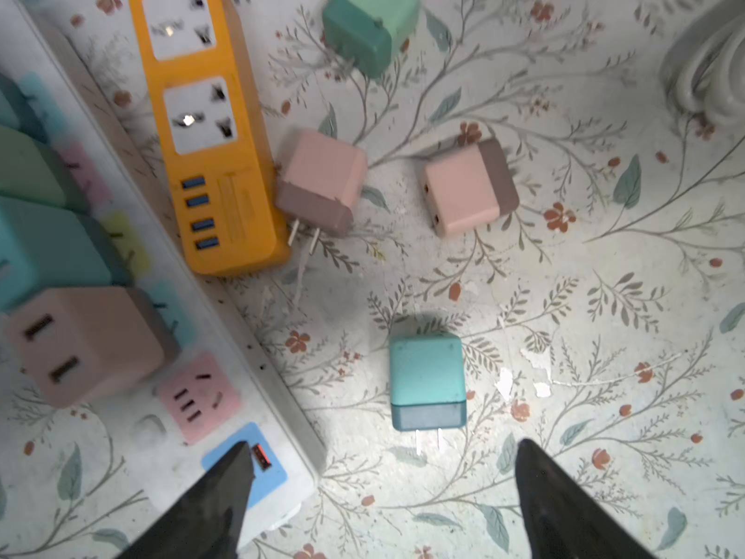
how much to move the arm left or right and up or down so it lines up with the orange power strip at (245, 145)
left: 7 cm, then up: 7 cm
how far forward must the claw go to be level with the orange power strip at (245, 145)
12 cm
